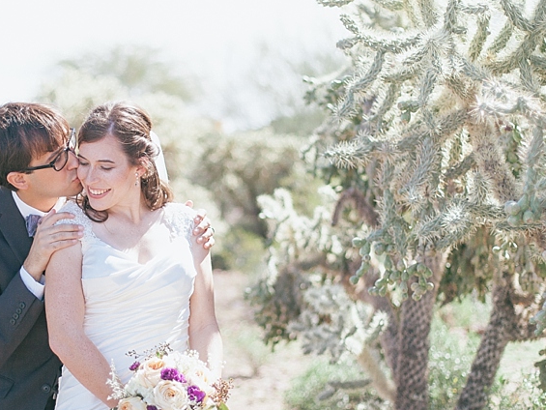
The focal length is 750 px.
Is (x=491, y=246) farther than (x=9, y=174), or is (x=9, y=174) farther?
(x=491, y=246)

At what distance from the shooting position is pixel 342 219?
5.19m

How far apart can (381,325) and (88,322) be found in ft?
6.98

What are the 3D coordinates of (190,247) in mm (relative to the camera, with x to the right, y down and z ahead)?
(-329, 168, 2998)

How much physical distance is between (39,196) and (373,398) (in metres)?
4.19

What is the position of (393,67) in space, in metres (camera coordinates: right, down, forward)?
(0.47, -0.55, 3.06)

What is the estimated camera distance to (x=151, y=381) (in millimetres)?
2441

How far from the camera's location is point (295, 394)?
272 inches

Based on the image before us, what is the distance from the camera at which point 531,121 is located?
8.68 feet

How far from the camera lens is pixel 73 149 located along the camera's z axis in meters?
2.98

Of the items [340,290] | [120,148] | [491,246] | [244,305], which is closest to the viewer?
[120,148]

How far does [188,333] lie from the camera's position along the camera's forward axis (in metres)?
2.98

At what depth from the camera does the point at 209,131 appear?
17947 mm

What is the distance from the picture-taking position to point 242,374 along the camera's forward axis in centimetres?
828

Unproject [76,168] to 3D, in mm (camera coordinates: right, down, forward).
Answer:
(-767, -142, 2895)

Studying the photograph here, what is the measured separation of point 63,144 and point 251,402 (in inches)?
193

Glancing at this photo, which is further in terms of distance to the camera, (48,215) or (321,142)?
(321,142)

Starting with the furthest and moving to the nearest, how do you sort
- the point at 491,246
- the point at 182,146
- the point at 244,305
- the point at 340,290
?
1. the point at 182,146
2. the point at 244,305
3. the point at 340,290
4. the point at 491,246

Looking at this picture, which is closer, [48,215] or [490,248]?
[48,215]

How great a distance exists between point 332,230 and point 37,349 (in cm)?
250

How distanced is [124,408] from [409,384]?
7.34ft

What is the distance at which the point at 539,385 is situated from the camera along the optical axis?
164 inches

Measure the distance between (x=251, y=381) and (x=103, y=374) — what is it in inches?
217
